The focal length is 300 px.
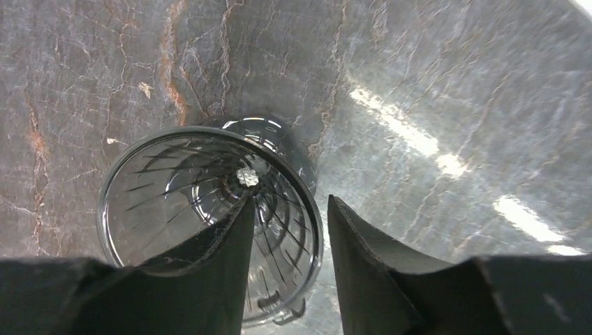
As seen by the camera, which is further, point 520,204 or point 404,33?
point 520,204

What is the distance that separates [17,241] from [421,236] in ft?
1.063

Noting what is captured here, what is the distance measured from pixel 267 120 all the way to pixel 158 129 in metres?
0.076

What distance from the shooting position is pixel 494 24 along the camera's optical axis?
17.2cm

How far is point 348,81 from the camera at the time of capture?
0.188 metres

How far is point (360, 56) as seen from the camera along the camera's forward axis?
0.600 ft

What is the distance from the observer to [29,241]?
0.246 meters

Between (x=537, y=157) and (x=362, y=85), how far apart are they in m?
0.125

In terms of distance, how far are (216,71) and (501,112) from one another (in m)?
0.182

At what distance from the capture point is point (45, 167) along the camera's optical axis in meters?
0.222

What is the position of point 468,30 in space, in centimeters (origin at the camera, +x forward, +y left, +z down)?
(17.4, -10.1, -8.1)

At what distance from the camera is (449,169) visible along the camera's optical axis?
0.202m

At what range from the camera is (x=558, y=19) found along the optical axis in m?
0.169

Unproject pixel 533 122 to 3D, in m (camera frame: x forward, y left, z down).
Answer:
(0.188, -0.151, -0.029)

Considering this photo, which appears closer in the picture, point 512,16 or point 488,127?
point 512,16

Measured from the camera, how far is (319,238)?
13.1 centimetres

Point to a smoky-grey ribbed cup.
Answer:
[182,182]
